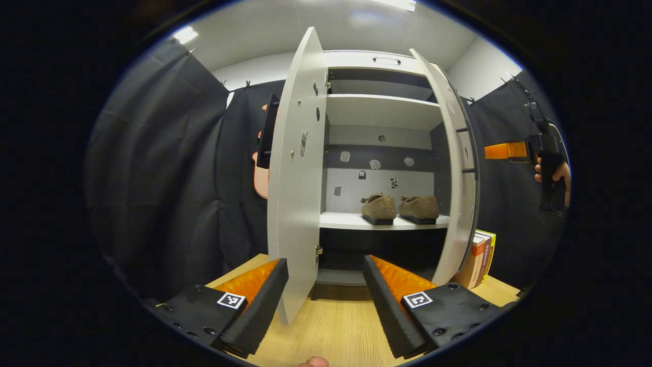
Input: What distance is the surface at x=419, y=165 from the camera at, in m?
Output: 0.671
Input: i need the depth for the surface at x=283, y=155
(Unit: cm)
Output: 19.8
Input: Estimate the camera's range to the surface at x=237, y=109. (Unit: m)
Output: 0.941
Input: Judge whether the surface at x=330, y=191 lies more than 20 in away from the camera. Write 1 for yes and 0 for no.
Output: 1
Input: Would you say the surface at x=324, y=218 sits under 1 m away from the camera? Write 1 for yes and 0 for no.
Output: 1
